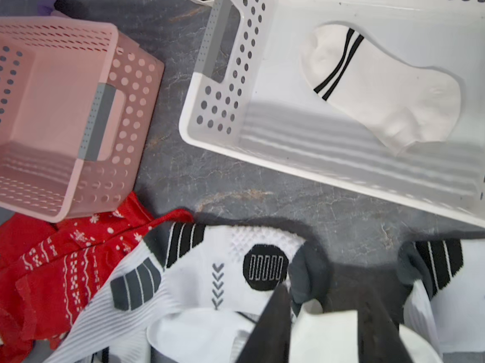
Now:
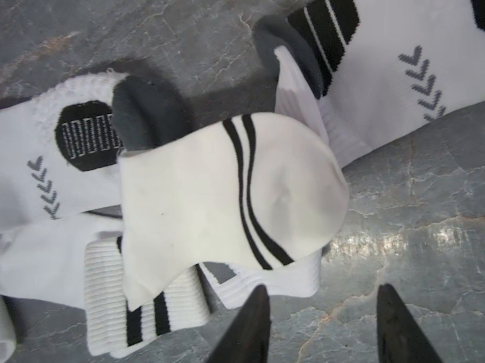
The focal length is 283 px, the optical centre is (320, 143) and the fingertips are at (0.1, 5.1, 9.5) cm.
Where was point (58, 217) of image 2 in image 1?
[218, 309]
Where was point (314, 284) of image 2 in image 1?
out of view
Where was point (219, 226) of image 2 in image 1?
out of view
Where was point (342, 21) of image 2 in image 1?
[452, 261]
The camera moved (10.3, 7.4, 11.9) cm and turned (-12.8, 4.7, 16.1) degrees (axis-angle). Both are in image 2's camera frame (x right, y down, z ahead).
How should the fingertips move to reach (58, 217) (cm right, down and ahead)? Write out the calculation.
In image 1: (218, 309)
Lens distortion: small
Without the rotation = (218, 309) rotated by (12.8, -4.7, -16.1) degrees = (242, 259)
Shift in x = 242 − 58 = 184 px
Pixels from centre = 242 − 320 = -78 px
Depth = (focal length × move right − pixels from centre × move ahead) / shift = (283 × 10.3 − (-78) × 11.9) / 184 = (2914.9 − (-928.2)) / 184 = 3843.1 / 184 = 20.9 cm
Right of the camera ≈ -19.5 cm
Down from the camera ≈ 5.2 cm
Offset = (right, down, depth) − fingertips = (-19.5, 5.2, 20.9) − (0.1, 5.1, 9.5) = (-19.6, 0.1, 11.4) cm
Would closing now pinch that exact spot? no
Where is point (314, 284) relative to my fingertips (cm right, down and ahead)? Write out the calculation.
In image 1: out of view, so can't triangulate
Depth ≈ 17.3 cm
Right of the camera ≈ -0.4 cm
Down from the camera ≈ 8.1 cm
Offset = (right, down, depth) − fingertips = (-0.4, 8.1, 17.3) − (0.1, 5.1, 9.5) = (-0.5, 3.0, 7.8) cm
Would closing now pinch that exact spot? no
